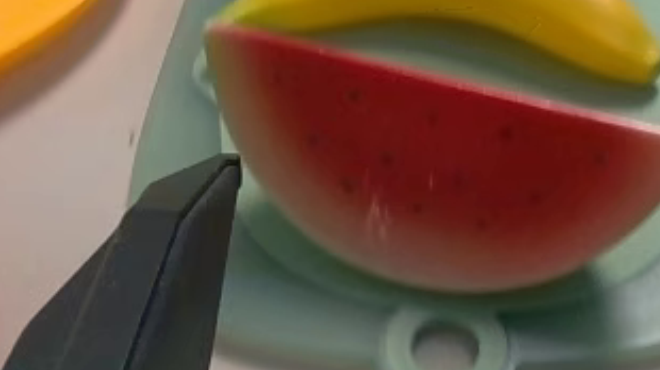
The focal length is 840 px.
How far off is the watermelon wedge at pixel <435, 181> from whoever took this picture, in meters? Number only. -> 0.224
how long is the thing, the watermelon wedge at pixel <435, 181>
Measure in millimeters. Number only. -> 114
